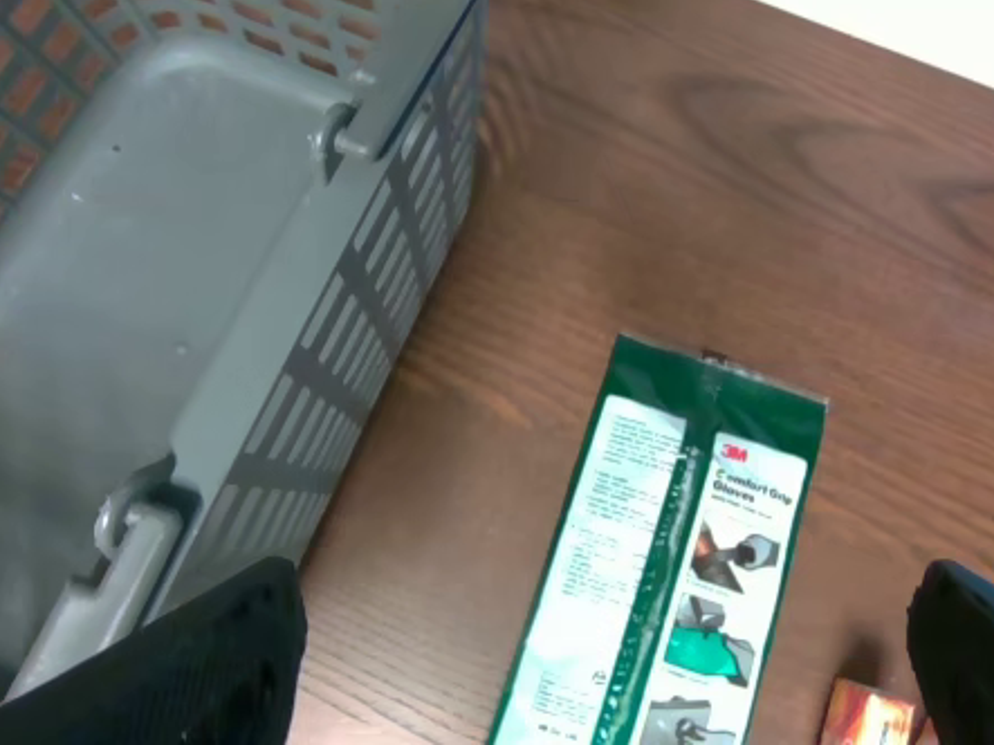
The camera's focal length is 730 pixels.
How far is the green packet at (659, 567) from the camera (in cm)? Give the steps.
True span ≈ 13.4 cm
Edges: (555, 539), (778, 600)
Apparent span = √((778 − 555)² + (600 − 539)²) = 231 px
Depth = focal length × true span ÷ apparent span = 730 × 13.4 ÷ 231 = 42.3 cm
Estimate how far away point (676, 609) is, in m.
0.410
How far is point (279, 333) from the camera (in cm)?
17.8
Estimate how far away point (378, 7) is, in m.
0.366
